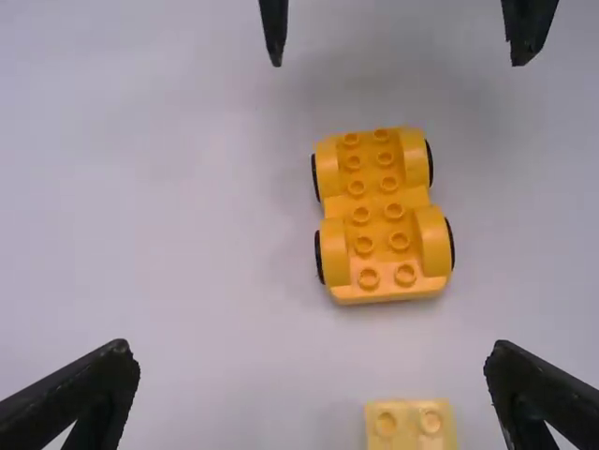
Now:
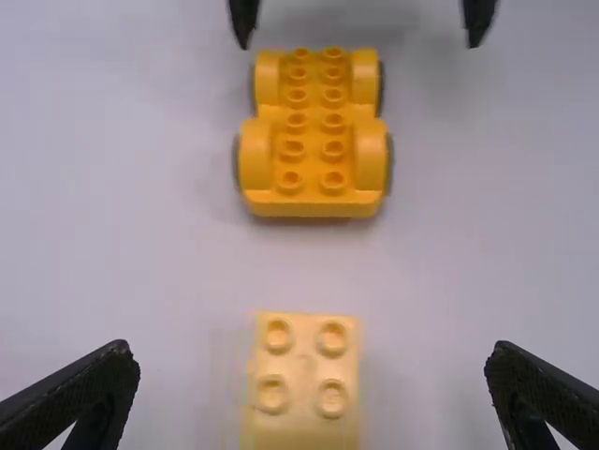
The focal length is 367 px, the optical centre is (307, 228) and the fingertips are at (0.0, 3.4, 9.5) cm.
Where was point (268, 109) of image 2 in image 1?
[333, 201]
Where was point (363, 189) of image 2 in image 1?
[431, 276]
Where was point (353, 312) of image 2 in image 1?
[440, 394]
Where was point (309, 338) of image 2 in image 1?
[412, 424]
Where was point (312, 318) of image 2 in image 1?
[411, 406]
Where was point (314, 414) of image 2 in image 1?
out of view
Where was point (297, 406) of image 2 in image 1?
out of view
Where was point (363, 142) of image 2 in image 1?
[427, 235]
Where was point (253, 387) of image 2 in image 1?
out of view
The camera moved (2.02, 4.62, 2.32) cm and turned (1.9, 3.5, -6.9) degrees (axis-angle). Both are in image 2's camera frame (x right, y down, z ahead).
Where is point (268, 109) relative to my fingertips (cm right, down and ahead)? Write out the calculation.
Same point in image 1: (333, 201)
Lens distortion: small
With the camera's turn undone = (333, 201) rotated by (-1.9, -3.5, 6.9) degrees = (313, 215)
Parallax in y = 215 - 109 = 106 px
Pixels from centre = 215 - 228 = -13 px
Depth = (focal length * move down - pixels from centre * move ahead) / parallax = (367 * 4.62 - (-13) * 2.32) / 106 = (1695.54 - (-30.16)) / 106 = 1725.7 / 106 = 16.3 cm
Right of the camera = (x - centre x) * depth / focal length = (268 - 307) * 16.3 / 367 = -1.7 cm
Down from the camera = (y - centre y) * depth / focal length = (109 - 228) * 16.3 / 367 = -5.3 cm
Offset = (right, down, depth) - fingertips = (-1.7, -5.3, 16.3) - (0.0, 3.4, 9.5) = (-1.7, -8.7, 6.8) cm
If I closed now, would that point be between the fingertips? no
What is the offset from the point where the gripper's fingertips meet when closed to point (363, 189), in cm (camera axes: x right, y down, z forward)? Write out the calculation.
Same point in image 1: (431, 276)
Lens distortion: small
With the camera's turn undone = (431, 276) rotated by (-1.9, -3.5, 6.9) degrees = (400, 301)
Parallax in y = 301 - 189 = 112 px
Pixels from centre = 301 - 228 = 73 px
Depth = (focal length * move down - pixels from centre * move ahead) / parallax = (367 * 4.62 - 73 * 2.32) / 112 = (1695.54 - 169.36) / 112 = 1526.18 / 112 = 13.6 cm
Right of the camera = (x - centre x) * depth / focal length = (363 - 307) * 13.6 / 367 = 2.1 cm
Down from the camera = (y - centre y) * depth / focal length = (189 - 228) * 13.6 / 367 = -1.4 cm
Offset = (right, down, depth) - fingertips = (2.1, -1.4, 13.6) - (0.0, 3.4, 9.5) = (2.1, -4.8, 4.1) cm
If I closed now, would that point be between the fingertips? no
